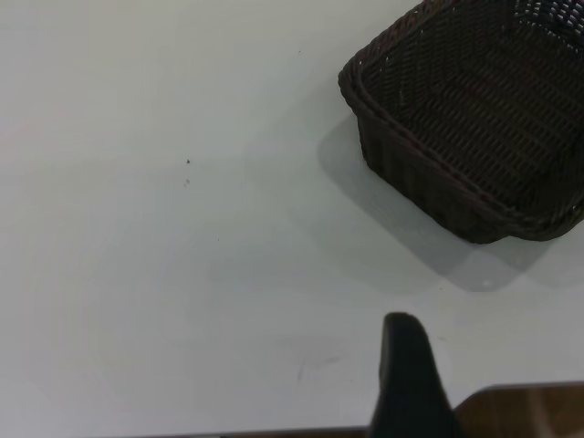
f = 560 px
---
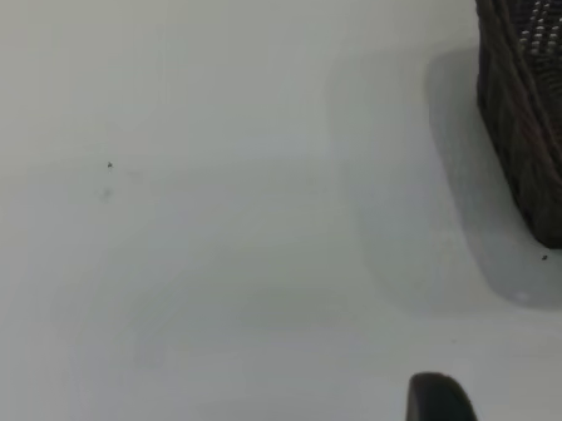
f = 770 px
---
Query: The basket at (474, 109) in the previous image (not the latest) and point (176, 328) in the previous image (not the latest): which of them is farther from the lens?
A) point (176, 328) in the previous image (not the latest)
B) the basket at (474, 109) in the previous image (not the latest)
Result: B) the basket at (474, 109) in the previous image (not the latest)
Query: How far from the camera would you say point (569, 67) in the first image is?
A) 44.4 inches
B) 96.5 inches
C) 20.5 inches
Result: C) 20.5 inches
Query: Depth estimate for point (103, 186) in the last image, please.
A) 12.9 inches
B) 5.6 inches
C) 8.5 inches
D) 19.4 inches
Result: D) 19.4 inches
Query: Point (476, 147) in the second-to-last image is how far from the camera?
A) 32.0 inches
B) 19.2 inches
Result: B) 19.2 inches
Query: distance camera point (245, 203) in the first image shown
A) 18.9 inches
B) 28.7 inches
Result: A) 18.9 inches
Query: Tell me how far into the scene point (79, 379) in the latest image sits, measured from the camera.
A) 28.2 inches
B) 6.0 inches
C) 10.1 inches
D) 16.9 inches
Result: D) 16.9 inches
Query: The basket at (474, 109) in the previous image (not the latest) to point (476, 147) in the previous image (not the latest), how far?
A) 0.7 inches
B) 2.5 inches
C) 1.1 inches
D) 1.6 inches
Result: D) 1.6 inches
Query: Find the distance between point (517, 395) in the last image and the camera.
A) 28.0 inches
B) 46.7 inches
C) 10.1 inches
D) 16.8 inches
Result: D) 16.8 inches
